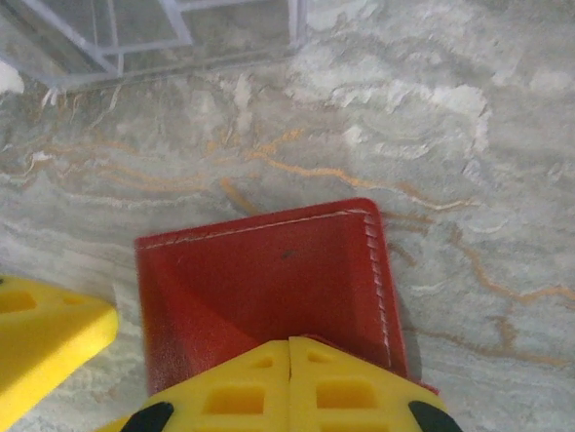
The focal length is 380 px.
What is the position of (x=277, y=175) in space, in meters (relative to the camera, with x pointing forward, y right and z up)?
(0.101, -0.003, 0.011)

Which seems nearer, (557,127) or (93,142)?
(557,127)

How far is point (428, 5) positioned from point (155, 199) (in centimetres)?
8.8

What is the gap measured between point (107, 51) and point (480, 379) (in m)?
0.136

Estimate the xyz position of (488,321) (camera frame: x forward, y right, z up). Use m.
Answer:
(0.087, 0.046, -0.024)

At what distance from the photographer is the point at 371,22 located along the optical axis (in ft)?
0.299

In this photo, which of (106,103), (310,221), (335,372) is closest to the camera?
(335,372)

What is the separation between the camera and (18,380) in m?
0.094

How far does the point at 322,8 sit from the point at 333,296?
7.2 centimetres

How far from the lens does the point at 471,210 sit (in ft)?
0.284

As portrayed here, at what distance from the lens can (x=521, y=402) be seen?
8.5cm

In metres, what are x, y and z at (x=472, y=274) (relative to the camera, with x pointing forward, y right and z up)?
(0.087, 0.042, -0.013)

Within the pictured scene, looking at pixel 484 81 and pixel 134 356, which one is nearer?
pixel 484 81

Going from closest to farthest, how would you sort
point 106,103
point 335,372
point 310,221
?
1. point 335,372
2. point 310,221
3. point 106,103

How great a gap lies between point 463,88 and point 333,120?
0.030 meters

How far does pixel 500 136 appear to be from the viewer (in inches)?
3.30

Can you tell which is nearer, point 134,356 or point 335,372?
point 335,372

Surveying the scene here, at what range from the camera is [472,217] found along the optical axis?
0.284 ft

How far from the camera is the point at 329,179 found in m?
0.096

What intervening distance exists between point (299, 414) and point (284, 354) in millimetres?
23

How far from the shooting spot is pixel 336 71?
0.094 metres

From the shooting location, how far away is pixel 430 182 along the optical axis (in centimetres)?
8.9

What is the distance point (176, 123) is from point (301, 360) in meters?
0.073
